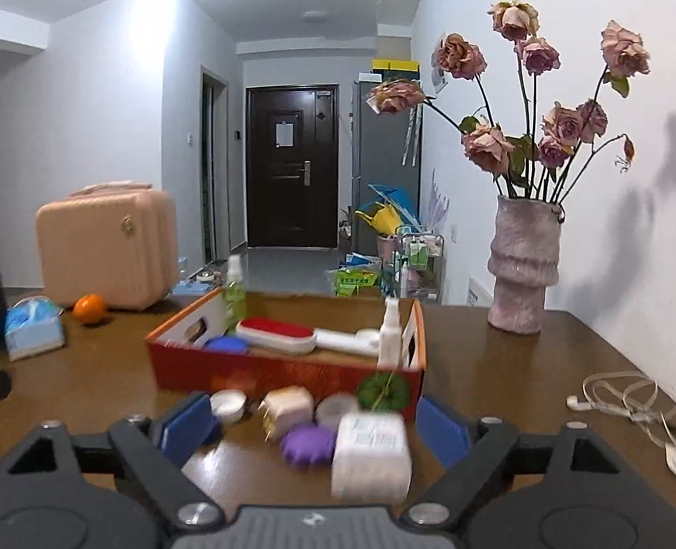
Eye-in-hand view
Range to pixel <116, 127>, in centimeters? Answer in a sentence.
The camera sees pixel <116, 127> at a depth of 259.3 cm.
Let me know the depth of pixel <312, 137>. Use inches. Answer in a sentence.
Looking through the camera, pixel <312, 137> is about 185.9 in away.
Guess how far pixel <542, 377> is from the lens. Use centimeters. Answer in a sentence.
The distance between the lens and pixel <542, 377> is 49.8 cm.
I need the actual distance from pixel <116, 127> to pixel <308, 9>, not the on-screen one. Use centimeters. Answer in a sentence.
Going straight from pixel <116, 127> to pixel <308, 9> covers 219.2 cm.
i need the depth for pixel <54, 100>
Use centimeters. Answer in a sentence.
From where the picture was taken, pixel <54, 100> is about 251.5 cm away.
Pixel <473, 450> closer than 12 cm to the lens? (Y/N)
Y
